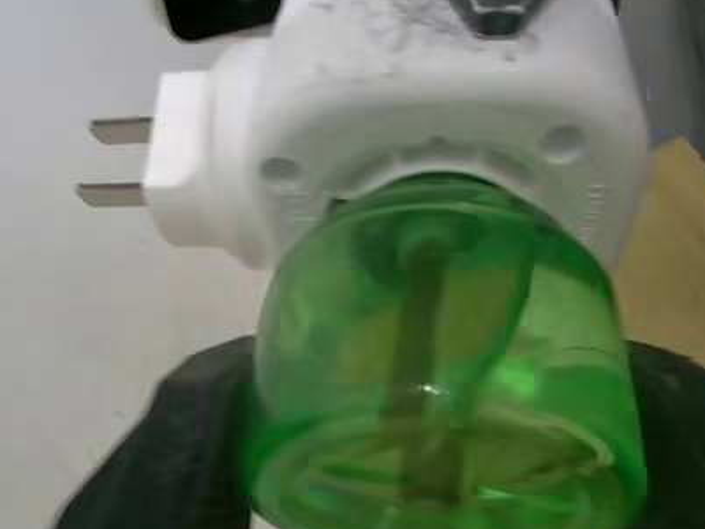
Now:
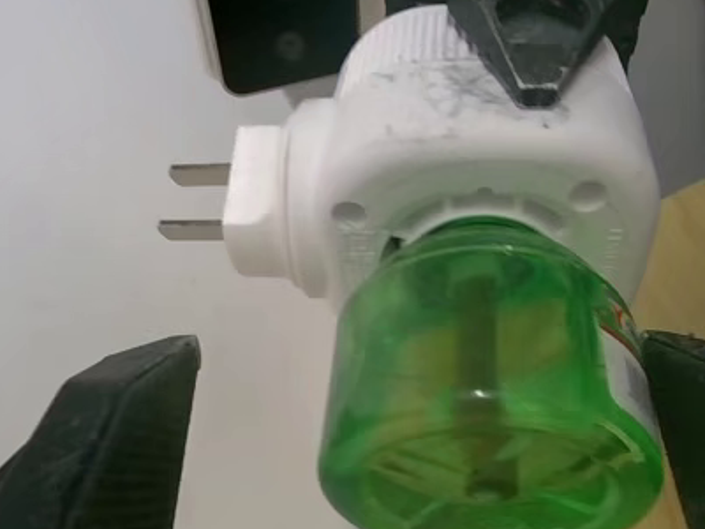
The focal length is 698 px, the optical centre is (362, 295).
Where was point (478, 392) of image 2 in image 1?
moved
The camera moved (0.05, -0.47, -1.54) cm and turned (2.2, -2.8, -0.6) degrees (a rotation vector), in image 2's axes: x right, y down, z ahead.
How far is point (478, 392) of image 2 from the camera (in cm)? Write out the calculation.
Same point in image 1: it moved, so can't triangulate
Depth: about 8.0 cm
